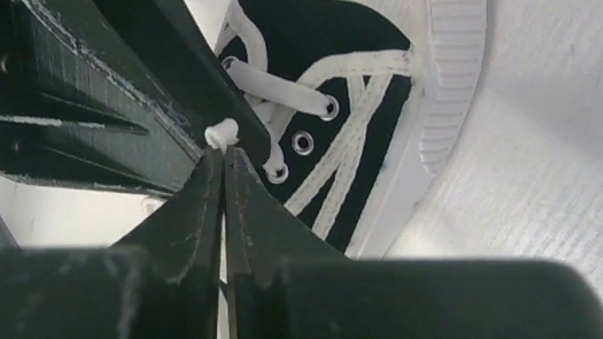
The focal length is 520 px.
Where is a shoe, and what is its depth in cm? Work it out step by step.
Pixel: (351, 43)
Edges: (235, 0), (472, 95)
Size in the image = √((472 − 235)² + (95 − 0)²) = 255 px
Actual size ≈ 9.3 cm
Distance from the camera = focal length × actual size ÷ size in the image = 520 × 9.3 ÷ 255 = 19.0 cm
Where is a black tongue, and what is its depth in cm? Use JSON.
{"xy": [303, 27], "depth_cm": 18.6}
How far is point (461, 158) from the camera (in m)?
0.19
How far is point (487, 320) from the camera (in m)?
0.03
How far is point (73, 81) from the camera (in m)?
0.16
